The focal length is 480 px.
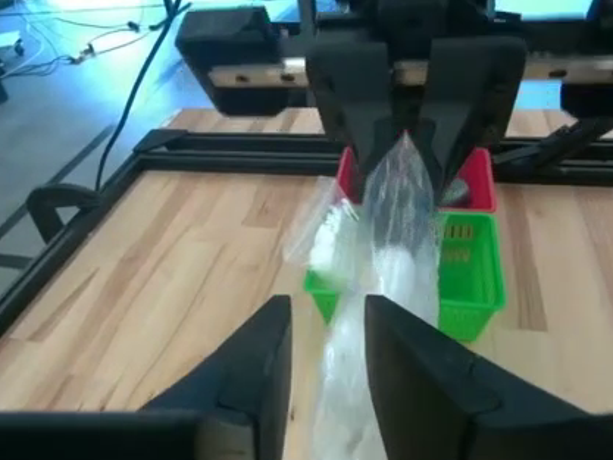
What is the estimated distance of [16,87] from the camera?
3506mm

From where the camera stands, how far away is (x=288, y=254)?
0.38 meters

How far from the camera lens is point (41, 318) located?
0.46m

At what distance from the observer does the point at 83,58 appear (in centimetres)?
381.6

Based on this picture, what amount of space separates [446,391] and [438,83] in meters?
0.12

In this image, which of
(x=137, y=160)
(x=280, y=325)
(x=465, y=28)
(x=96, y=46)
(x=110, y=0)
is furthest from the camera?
(x=110, y=0)

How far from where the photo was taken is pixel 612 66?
16.3 cm

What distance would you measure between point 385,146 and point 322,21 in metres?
0.05

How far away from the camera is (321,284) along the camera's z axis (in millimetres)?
388

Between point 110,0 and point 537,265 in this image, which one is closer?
point 537,265

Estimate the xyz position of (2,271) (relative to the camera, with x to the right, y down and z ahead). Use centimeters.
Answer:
(-122.7, 16.6, 186.7)

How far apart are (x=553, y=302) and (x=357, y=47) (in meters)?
0.34

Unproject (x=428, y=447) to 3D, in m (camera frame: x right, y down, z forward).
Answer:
(0.018, 0.032, 0.071)

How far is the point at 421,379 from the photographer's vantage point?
0.238 ft

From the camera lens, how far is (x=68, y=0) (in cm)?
469.5

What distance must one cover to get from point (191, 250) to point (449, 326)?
28.3 cm

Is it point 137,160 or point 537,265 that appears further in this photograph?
point 137,160

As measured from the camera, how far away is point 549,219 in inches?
19.71

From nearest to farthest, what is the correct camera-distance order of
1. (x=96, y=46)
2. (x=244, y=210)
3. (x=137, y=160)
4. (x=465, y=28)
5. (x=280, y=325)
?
(x=280, y=325)
(x=465, y=28)
(x=244, y=210)
(x=137, y=160)
(x=96, y=46)

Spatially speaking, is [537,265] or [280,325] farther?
[537,265]

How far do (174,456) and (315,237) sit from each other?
371mm

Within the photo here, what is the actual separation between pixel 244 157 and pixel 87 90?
3.15m

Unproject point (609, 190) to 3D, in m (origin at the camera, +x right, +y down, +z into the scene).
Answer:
(0.329, -0.043, 0.526)
